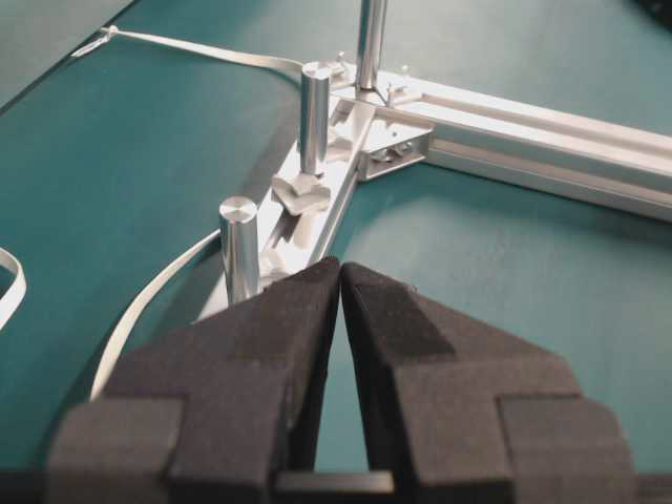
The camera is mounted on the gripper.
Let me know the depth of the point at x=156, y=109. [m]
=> approx. 0.372 m
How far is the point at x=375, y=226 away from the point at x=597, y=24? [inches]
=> approx. 10.4 in
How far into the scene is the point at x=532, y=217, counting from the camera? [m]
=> approx. 0.330 m
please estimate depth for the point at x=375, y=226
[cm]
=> approx. 32.0 cm
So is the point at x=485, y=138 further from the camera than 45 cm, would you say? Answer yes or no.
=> no
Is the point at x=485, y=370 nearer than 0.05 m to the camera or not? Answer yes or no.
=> no
